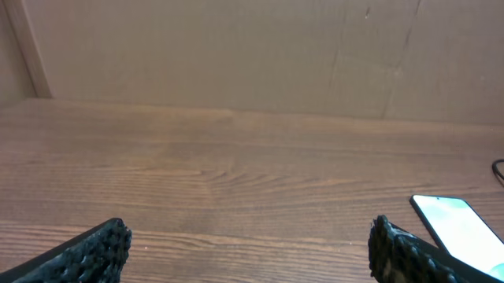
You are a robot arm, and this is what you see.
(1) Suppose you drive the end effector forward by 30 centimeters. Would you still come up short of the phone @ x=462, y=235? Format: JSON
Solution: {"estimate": false}
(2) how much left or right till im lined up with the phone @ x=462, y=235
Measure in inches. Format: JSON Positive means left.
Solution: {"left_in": -10.1}
